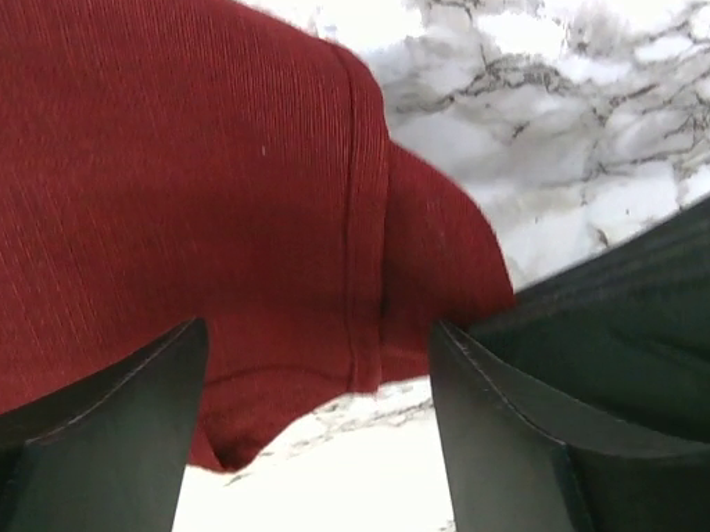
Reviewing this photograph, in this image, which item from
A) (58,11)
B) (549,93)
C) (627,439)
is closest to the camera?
(627,439)

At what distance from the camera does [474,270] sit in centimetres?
14.3

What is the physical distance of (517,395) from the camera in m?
0.092

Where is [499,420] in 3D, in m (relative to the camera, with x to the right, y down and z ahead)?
(0.023, 0.025, 0.087)

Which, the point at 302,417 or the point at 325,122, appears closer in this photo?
the point at 325,122

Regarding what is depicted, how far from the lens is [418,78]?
185mm

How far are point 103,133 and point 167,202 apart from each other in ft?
0.085

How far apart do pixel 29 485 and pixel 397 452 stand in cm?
19.3

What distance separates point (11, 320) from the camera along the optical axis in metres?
0.160

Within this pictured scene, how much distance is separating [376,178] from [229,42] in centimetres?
5.5

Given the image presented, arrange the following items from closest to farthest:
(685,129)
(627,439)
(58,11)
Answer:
(627,439), (58,11), (685,129)

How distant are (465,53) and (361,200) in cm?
7.2

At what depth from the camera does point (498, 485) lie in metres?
0.088

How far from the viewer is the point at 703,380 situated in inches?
4.17

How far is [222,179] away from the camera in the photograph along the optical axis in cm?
15.9

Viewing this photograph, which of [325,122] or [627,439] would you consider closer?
[627,439]

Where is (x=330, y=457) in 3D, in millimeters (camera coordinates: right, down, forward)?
(-11, 82, 232)

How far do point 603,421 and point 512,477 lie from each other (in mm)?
16

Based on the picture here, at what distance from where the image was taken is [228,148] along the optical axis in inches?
6.12

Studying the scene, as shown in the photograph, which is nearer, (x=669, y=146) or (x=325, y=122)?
(x=325, y=122)

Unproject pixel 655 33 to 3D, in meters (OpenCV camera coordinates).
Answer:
(0.111, -0.086, 0.202)

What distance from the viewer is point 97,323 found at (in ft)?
0.544

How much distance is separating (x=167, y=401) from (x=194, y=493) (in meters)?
0.127
